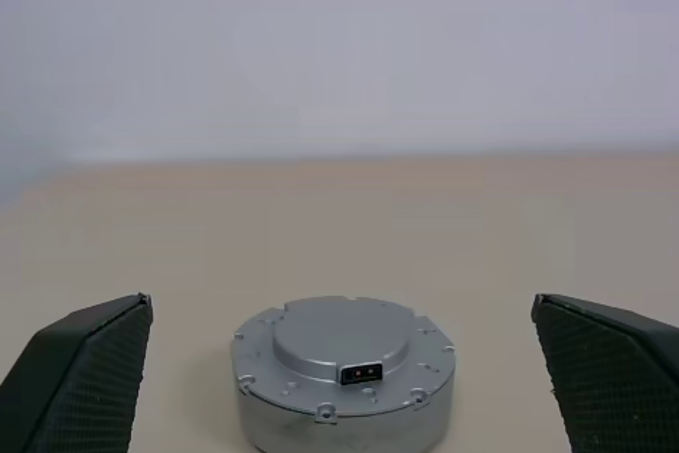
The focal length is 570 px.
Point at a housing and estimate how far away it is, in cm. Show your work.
Position in the image: (342, 404)
Edges: (237, 385), (453, 385)
Size in pixels = 453 - 237 = 216 px
Physical size ≈ 8.0 cm
Depth = focal length · physical size / size in pixels = 570 · 8.0 / 216 = 21.1 cm
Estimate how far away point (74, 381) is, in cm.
6.8
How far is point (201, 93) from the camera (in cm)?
71.1
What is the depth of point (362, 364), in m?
0.203
